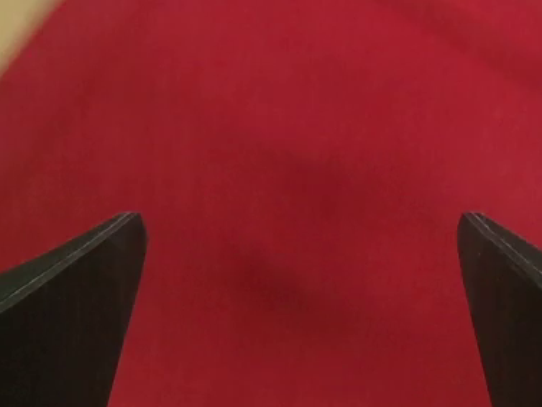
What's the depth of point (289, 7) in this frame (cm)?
22.4
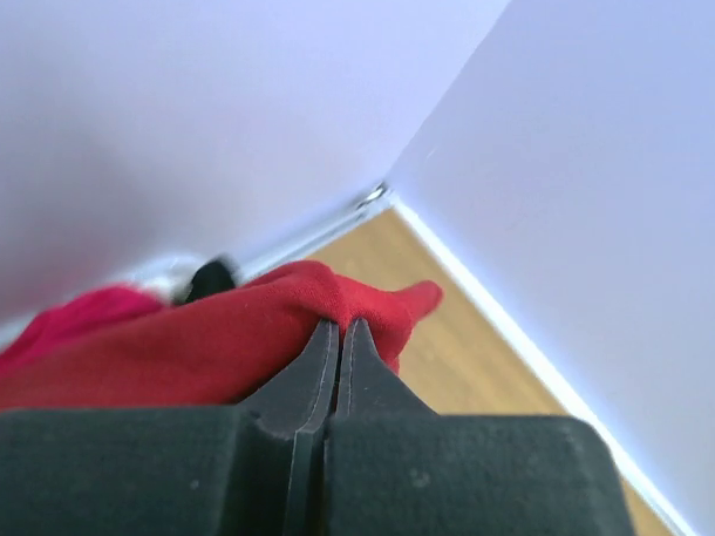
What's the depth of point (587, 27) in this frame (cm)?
51.4
